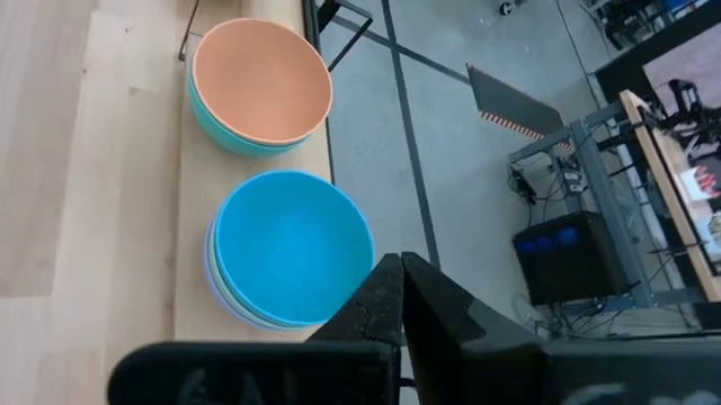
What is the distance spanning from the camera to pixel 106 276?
1.194ft

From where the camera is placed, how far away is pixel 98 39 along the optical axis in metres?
0.436

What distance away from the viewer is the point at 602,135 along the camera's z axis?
248.0cm

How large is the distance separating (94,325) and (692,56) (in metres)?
4.786

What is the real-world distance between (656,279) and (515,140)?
50.56 inches

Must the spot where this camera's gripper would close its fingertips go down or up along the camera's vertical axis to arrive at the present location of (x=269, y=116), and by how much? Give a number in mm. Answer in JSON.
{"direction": "up", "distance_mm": 126}

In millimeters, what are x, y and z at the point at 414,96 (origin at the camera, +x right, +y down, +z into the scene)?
(318, -672, 2224)

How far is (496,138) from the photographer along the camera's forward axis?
2.637 meters

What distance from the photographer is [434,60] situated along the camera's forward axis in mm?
2506

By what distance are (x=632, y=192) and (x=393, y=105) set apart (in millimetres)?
2626

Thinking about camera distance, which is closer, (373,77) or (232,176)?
(232,176)

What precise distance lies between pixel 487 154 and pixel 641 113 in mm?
872

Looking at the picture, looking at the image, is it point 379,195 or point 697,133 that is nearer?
point 379,195

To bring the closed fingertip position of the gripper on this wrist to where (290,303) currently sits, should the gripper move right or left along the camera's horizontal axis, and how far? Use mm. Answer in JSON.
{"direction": "left", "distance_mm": 81}

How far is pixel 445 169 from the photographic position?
2159 millimetres

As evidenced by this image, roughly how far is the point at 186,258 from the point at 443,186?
6.024ft

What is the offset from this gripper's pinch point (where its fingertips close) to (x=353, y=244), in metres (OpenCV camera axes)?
(-0.019, 0.021, 0.265)

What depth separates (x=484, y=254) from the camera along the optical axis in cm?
209.9

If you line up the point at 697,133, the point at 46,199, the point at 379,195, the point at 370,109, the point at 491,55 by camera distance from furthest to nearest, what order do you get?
1. the point at 491,55
2. the point at 697,133
3. the point at 370,109
4. the point at 379,195
5. the point at 46,199

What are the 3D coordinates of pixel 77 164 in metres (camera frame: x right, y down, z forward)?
(-0.301, -0.044, 0.381)

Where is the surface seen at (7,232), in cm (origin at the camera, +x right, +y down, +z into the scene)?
(-32.5, 2.4, 33.2)

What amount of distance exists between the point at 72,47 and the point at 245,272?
33.5 centimetres

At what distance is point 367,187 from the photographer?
1.747 m

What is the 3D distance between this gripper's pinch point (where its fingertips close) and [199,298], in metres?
0.330

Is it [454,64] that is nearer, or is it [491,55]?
[454,64]

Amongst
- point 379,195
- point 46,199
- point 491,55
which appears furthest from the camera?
point 491,55

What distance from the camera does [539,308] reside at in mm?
2214
